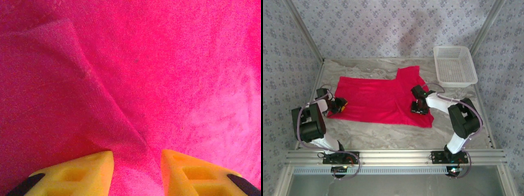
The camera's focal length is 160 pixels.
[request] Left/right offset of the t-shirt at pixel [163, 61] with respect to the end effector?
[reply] right by 16 millimeters
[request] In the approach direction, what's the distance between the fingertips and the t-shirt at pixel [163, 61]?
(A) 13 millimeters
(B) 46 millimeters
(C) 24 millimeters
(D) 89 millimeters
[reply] (C)
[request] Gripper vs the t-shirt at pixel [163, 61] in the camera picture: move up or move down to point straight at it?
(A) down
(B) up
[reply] (B)
